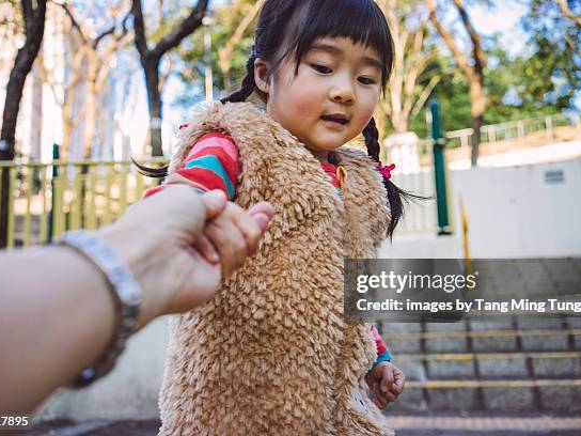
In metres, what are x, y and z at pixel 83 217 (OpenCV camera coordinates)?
(-2.07, -0.01, 5.02)

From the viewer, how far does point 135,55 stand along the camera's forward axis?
15.1 meters

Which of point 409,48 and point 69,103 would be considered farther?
point 409,48

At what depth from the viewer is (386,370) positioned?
4.24 feet

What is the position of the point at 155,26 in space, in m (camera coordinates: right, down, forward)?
(-3.30, -4.68, 12.25)

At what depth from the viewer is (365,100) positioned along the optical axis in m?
1.10

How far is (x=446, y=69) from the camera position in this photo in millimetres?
18547

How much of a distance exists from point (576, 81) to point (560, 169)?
15.4ft

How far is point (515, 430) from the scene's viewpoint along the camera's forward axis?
3513 millimetres

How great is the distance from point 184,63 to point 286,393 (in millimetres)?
17557

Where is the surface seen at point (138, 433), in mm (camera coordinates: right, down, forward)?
(-1110, 1570, 3654)

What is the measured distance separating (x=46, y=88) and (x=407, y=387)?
16.9 meters

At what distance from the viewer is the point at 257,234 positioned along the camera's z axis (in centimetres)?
61

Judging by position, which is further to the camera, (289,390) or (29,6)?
(29,6)

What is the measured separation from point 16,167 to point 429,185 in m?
4.67

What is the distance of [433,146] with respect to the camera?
18.9 feet

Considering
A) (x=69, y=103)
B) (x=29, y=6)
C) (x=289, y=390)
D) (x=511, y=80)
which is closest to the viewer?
(x=289, y=390)

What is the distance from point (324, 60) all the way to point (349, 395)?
688 mm

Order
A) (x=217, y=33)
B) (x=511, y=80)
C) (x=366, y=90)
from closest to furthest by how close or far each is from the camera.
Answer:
(x=366, y=90) < (x=217, y=33) < (x=511, y=80)

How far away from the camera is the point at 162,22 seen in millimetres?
11773

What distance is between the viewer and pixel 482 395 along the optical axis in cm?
406

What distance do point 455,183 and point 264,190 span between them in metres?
8.80

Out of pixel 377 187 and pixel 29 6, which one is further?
pixel 29 6
